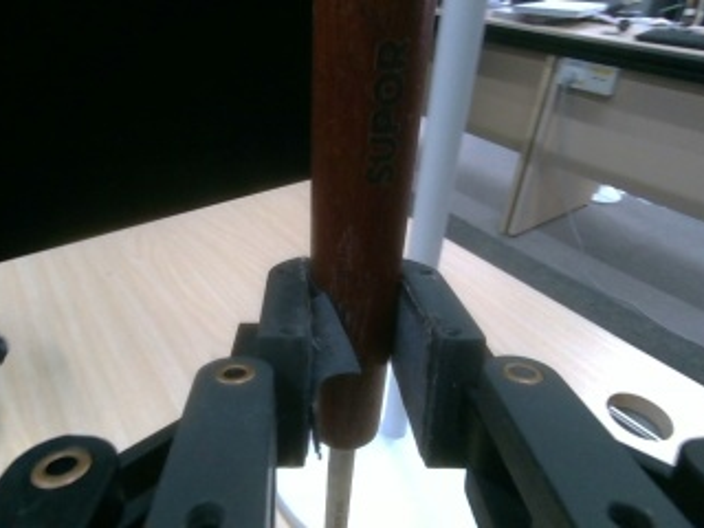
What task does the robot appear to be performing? Gripping a utensil by its handle
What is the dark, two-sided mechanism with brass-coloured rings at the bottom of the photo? A robotic gripper
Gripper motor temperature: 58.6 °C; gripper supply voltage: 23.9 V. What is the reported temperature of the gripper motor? The reported temperature of the gripper motor is 58.6 °C.
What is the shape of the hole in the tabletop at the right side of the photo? The hole in the tabletop is round.
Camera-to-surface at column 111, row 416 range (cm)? The surface at column 111, row 416 sits 37.7 centimetres from the camera.
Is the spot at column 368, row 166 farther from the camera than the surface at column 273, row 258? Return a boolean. false
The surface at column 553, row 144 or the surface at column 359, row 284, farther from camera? Of the surface at column 553, row 144 and the surface at column 359, row 284, the one farther from the camera is the surface at column 553, row 144.
